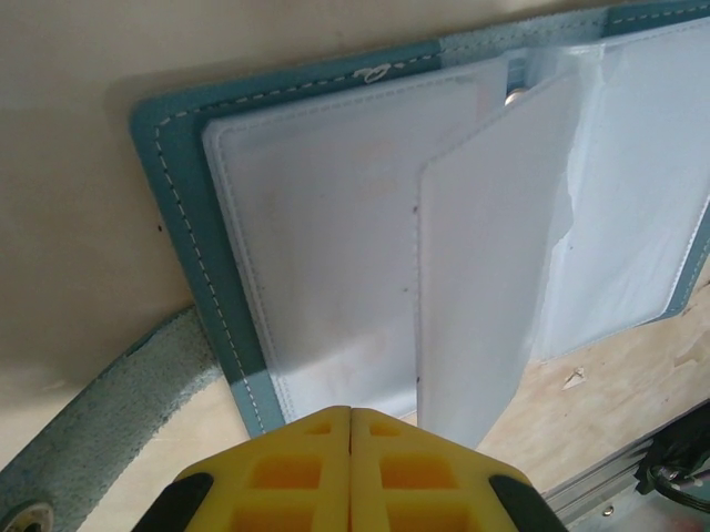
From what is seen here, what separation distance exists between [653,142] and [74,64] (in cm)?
13.0

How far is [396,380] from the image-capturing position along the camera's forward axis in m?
0.122

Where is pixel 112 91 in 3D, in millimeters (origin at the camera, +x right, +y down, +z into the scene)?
(-37, -28, 67)

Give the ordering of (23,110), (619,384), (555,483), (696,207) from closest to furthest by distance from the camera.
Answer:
(23,110) → (696,207) → (619,384) → (555,483)

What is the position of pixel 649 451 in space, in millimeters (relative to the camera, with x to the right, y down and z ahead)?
(212, 128, 303)

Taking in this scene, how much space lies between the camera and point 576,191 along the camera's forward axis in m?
0.115

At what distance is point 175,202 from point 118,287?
0.022 metres

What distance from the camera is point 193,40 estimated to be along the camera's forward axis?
68mm

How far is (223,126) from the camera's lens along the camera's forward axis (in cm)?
7.1

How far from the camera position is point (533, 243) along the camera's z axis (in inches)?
4.33

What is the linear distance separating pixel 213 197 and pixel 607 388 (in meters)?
0.215

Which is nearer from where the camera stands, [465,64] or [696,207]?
[465,64]

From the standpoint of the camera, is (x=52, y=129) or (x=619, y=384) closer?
(x=52, y=129)

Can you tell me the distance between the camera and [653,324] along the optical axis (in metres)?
0.199

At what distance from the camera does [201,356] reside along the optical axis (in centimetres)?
9.5

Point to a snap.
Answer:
(28,518)

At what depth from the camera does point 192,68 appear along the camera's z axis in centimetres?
7.0
